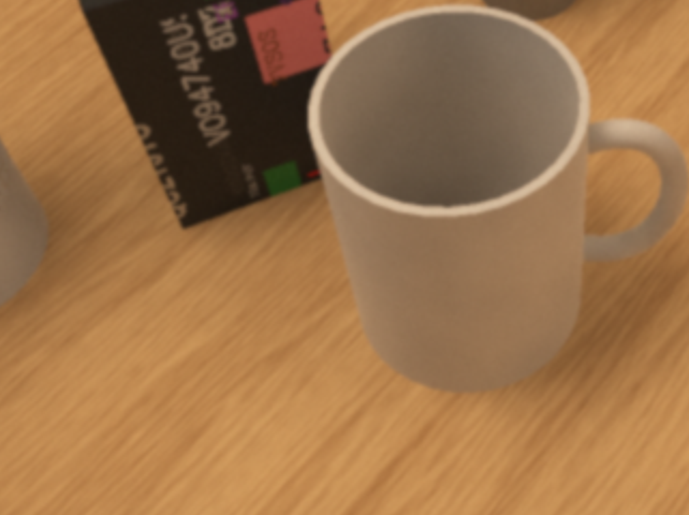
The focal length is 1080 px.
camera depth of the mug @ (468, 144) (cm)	41.9
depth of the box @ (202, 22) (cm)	38.6
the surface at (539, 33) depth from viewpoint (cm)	35.0
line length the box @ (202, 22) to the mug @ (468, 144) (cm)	10.9
